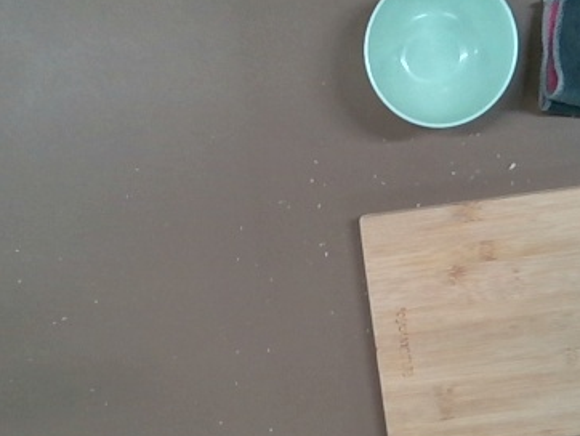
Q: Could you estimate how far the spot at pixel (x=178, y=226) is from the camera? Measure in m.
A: 0.576m
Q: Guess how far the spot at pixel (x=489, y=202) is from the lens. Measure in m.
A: 0.535m
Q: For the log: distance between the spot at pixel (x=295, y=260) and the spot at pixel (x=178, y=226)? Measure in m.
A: 0.111m
